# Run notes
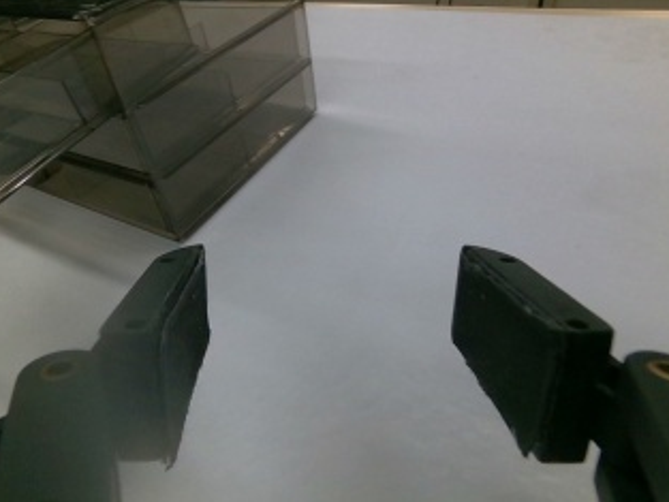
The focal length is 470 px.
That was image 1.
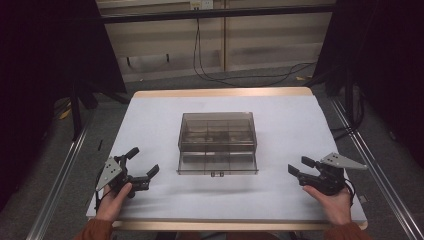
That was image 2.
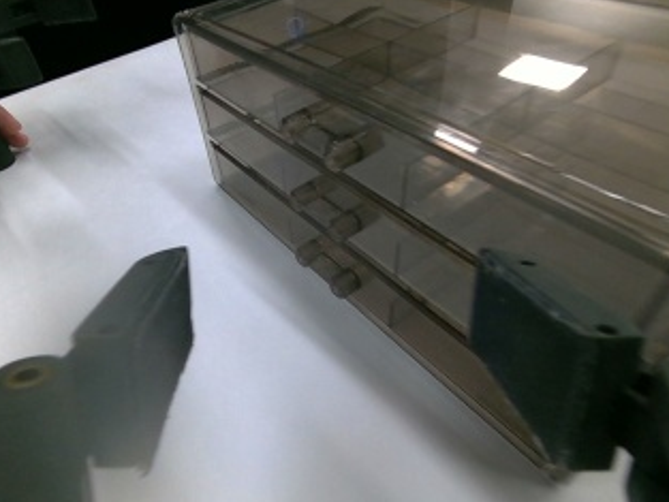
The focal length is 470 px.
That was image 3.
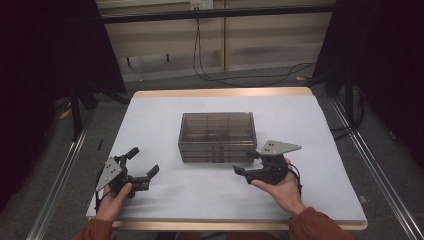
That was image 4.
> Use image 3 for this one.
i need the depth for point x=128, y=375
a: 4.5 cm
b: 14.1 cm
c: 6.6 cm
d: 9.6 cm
c
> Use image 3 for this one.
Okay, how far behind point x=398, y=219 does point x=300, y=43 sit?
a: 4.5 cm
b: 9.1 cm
b
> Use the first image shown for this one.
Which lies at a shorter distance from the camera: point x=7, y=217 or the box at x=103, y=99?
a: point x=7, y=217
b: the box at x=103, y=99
b
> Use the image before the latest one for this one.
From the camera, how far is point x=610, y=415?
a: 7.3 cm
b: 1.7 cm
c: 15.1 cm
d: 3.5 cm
a
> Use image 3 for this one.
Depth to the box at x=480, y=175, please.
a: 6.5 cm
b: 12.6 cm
b
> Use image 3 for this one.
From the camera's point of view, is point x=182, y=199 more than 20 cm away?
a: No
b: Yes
b
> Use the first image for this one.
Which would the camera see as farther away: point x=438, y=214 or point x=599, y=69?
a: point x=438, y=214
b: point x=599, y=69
b
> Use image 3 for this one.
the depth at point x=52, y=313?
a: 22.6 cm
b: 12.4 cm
a
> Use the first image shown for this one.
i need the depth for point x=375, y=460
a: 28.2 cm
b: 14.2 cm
b
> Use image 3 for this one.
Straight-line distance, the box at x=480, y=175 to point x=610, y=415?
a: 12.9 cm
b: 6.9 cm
b
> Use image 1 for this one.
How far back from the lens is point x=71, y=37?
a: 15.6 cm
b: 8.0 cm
a
